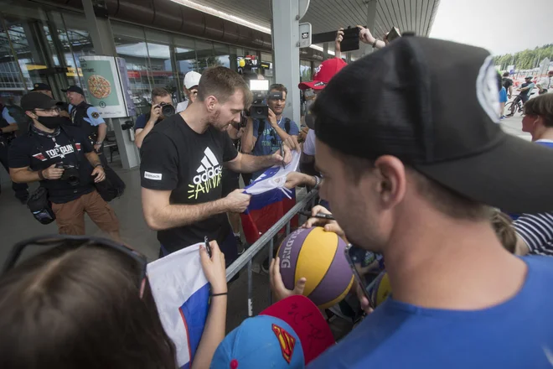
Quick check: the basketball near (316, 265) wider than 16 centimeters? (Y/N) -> Y
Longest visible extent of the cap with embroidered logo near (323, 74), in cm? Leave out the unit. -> 27.8
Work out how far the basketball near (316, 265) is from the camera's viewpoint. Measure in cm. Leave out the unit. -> 88.3
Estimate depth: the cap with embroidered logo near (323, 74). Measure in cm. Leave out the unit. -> 170.5
